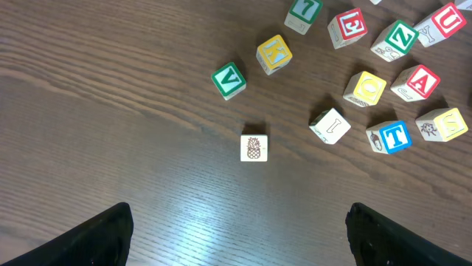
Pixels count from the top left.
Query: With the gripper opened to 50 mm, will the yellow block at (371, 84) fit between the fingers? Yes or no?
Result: yes
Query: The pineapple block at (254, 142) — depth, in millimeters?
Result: Depth: 271 mm.
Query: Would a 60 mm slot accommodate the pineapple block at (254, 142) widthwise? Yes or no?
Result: yes
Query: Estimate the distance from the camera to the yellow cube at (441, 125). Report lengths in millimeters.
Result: I'd estimate 267 mm.
